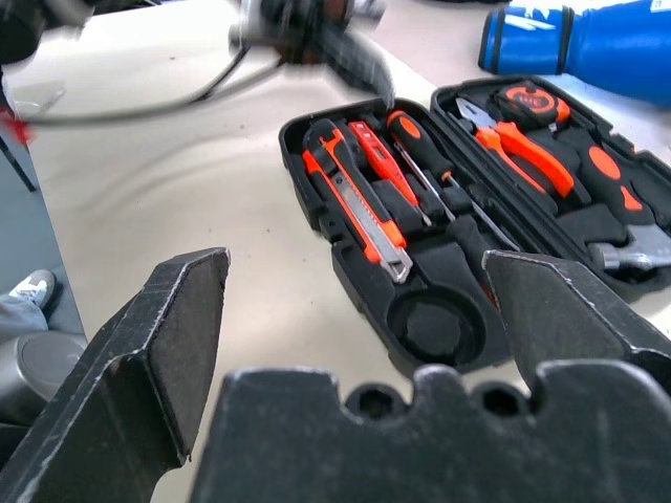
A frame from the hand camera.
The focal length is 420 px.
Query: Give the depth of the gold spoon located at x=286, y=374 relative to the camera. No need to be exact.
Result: I don't see any gold spoon in this image.
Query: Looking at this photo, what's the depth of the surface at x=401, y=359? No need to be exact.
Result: The surface at x=401, y=359 sits about 23cm away.
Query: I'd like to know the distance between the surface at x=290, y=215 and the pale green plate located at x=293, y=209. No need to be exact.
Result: The camera can't see the pale green plate from here.
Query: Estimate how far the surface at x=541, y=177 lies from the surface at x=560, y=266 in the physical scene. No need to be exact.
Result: Somewhere around 30cm.
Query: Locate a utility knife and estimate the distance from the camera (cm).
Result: x=367, y=220, 29cm
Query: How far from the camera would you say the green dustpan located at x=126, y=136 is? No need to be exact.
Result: There isn't a green dustpan in this view.
